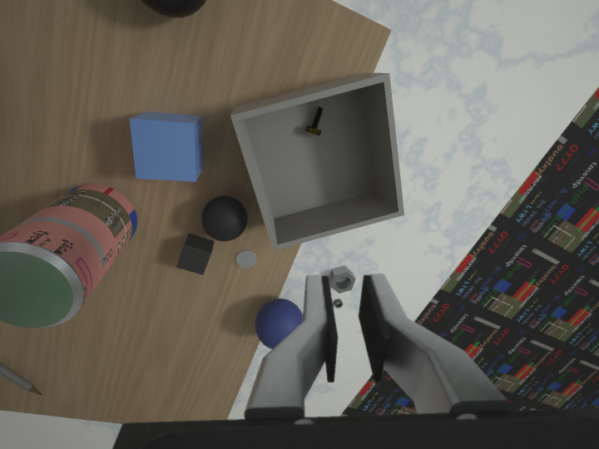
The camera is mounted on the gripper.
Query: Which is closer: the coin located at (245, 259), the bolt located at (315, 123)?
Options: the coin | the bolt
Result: the bolt
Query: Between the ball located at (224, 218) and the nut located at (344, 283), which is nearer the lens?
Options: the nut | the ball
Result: the ball
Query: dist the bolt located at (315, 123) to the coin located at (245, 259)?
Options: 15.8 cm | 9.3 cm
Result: 15.8 cm
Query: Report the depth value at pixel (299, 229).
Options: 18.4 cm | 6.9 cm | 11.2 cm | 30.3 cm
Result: 30.3 cm
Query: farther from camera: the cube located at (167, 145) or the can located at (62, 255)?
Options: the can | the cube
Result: the cube
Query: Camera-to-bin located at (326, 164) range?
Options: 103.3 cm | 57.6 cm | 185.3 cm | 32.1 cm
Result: 32.1 cm
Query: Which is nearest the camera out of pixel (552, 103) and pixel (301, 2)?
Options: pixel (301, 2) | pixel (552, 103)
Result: pixel (301, 2)
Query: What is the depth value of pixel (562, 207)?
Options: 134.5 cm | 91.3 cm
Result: 134.5 cm
